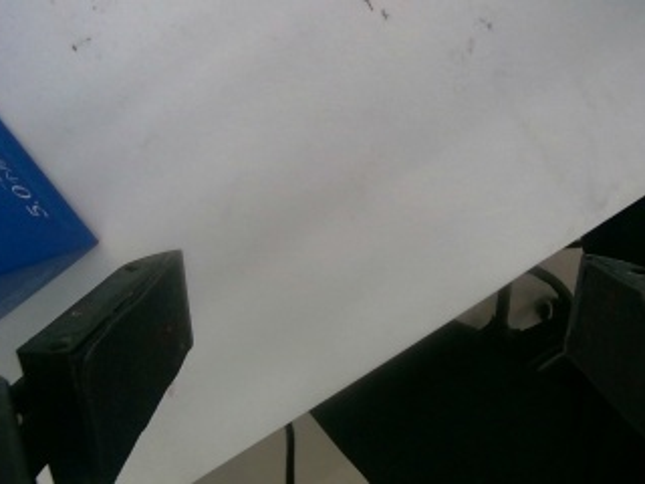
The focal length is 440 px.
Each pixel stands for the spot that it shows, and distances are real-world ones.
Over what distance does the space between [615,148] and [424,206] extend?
0.12 m

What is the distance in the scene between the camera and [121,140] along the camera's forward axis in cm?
23.2

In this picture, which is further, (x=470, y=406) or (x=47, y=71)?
(x=470, y=406)

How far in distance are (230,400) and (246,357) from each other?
29 mm

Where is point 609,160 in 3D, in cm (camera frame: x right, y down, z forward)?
(17.7, -5.0, 26.3)

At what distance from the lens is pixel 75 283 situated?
243mm

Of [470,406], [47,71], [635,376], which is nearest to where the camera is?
[635,376]

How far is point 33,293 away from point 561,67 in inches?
12.52

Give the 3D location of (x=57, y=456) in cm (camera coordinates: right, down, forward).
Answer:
(-3.9, 3.2, 6.5)

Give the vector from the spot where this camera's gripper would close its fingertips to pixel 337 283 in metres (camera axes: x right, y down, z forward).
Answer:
(-0.003, 0.017, 0.146)

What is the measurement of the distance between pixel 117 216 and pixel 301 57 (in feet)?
0.43

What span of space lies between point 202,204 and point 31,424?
186mm

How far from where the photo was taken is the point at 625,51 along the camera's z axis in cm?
25.0

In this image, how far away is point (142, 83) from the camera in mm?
227

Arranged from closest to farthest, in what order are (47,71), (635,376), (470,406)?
(635,376) < (47,71) < (470,406)

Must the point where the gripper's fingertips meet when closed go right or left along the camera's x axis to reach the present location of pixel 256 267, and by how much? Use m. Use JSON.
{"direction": "left", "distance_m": 0.050}

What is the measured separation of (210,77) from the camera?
23.0 cm

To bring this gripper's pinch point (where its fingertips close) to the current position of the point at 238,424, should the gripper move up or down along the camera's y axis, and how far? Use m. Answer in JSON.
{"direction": "down", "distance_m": 0.105}

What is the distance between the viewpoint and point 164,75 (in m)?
0.23

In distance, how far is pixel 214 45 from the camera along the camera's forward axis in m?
0.23

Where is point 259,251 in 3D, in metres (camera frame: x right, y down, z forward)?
(-0.036, 0.005, 0.250)

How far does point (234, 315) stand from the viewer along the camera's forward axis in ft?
0.84

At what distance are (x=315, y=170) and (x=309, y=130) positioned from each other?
22 millimetres

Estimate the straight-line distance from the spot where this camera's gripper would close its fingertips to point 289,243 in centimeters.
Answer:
14.1

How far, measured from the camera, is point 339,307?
0.861 feet

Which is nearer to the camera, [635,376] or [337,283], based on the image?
[635,376]
